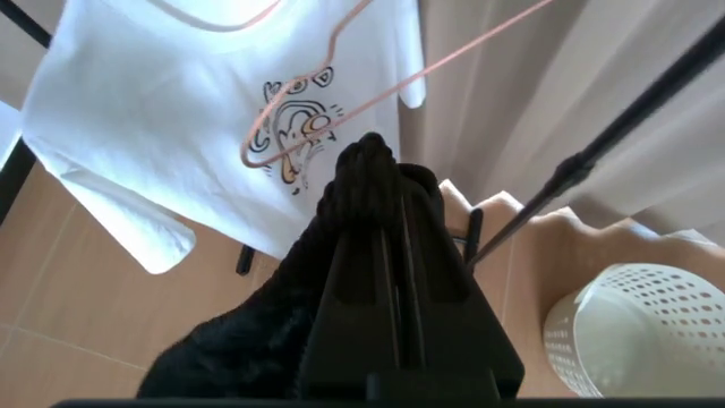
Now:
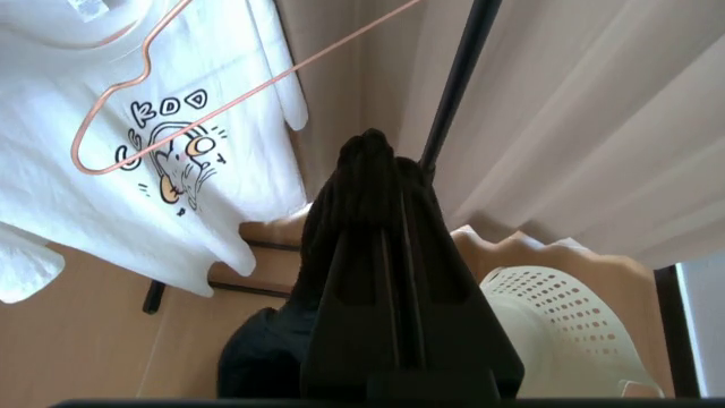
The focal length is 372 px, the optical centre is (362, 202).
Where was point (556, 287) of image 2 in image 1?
[679, 288]
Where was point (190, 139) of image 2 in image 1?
[308, 117]
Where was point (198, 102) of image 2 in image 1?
[324, 80]
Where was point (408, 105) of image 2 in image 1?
[540, 82]
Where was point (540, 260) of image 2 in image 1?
[654, 252]
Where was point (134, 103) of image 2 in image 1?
[267, 83]
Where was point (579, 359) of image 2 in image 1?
[696, 368]
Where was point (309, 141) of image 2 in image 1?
[423, 118]
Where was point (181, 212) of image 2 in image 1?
[296, 191]
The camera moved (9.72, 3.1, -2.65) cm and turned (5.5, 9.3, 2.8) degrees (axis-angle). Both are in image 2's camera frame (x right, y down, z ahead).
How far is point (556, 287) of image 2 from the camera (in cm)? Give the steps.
Same point in image 1: (679, 288)
Lens distortion: small
With the camera's turn undone = (679, 288) rotated by (-5.5, -9.3, -2.8) degrees = (597, 302)
Parallax in x = 597 - 556 = 41 px
Pixels from centre = 597 - 362 = 235 px
Depth = (focal length × move right - pixels from centre × move ahead) / parallax = (372 × 9.72 - 235 × (-2.65)) / 41 = (3615.84 - (-622.75)) / 41 = 4238.59 / 41 = 103.4 cm
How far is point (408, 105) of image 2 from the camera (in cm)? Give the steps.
Same point in image 1: (540, 82)
Lens distortion: small
With the camera's turn undone = (540, 82) rotated by (-5.5, -9.3, -2.8) degrees = (463, 120)
Parallax in x = 463 - 408 = 55 px
Pixels from centre = 463 - 362 = 101 px
Depth = (focal length × move right - pixels from centre × move ahead) / parallax = (372 × 9.72 - 101 × (-2.65)) / 55 = (3615.84 - (-267.65)) / 55 = 3883.49 / 55 = 70.6 cm
